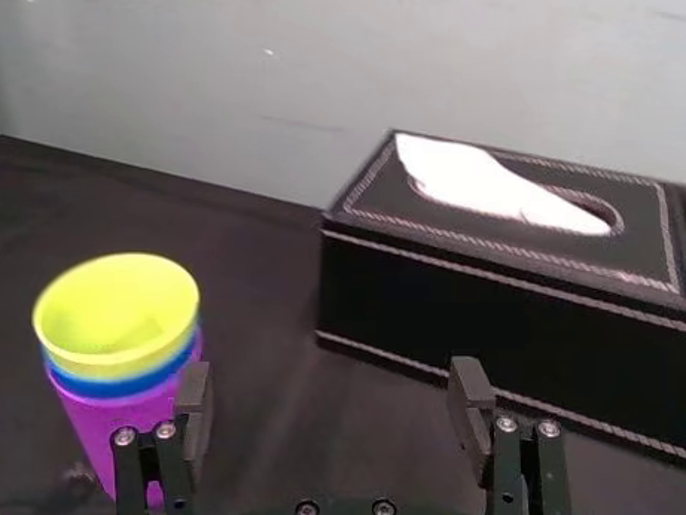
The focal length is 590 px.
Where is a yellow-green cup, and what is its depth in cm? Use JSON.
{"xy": [116, 316], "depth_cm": 26.5}
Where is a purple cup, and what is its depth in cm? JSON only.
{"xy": [97, 417], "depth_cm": 22.6}
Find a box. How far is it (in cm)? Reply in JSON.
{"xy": [625, 332], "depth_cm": 26.6}
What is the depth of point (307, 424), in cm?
31.0
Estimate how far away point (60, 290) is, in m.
0.244
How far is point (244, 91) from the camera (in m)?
0.779
